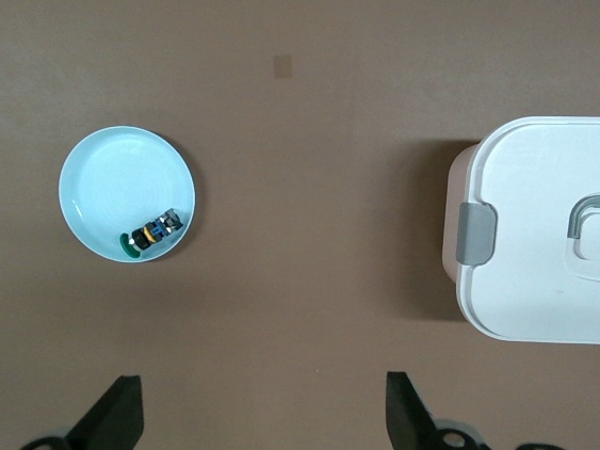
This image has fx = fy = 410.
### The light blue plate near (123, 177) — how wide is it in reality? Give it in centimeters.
18.6 centimeters.

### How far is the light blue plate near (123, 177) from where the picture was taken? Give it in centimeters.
56.9 centimeters.

